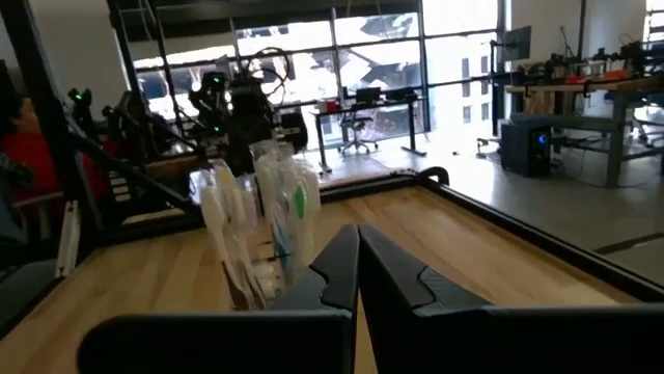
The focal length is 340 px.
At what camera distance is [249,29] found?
13.268ft

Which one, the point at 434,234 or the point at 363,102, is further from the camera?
the point at 363,102

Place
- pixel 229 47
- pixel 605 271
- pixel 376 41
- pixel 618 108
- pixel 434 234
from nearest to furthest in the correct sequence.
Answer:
pixel 605 271, pixel 434 234, pixel 618 108, pixel 229 47, pixel 376 41

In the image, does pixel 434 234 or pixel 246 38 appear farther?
pixel 246 38

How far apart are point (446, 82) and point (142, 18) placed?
373.4 cm

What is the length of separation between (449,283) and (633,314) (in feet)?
0.110

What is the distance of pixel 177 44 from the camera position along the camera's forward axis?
152.05 inches

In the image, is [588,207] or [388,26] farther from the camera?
[388,26]

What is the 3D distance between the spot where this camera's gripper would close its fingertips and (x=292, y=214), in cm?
13.9

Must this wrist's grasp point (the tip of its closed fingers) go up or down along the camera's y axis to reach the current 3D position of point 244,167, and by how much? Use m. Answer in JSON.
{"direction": "up", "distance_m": 0.045}

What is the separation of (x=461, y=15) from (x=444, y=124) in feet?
4.771

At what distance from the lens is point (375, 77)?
4519mm

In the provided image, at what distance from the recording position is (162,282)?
20.45 inches

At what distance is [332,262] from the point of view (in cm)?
7.7

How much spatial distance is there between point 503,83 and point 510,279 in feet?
12.611

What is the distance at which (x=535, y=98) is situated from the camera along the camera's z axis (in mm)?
3387

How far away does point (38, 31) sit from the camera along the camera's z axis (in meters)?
0.603

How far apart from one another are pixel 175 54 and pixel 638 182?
15.303 ft

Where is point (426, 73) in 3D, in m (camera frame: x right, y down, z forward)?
(1.323, -1.507, 4.616)

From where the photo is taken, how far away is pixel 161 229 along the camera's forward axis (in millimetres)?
711

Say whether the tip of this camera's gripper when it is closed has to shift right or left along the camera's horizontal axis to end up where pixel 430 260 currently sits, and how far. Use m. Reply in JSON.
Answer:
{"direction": "right", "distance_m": 0.134}

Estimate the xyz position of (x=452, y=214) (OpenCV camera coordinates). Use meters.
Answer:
(0.228, 0.057, 0.628)

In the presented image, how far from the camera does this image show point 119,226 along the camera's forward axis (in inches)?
28.87

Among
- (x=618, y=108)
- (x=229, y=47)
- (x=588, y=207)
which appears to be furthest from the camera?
(x=229, y=47)

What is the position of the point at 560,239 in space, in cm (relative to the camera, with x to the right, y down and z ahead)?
(31.6, 7.6, 46.0)

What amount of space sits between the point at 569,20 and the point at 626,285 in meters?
4.351

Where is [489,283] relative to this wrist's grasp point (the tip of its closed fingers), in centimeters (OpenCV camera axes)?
(18.9, 10.6, 31.3)
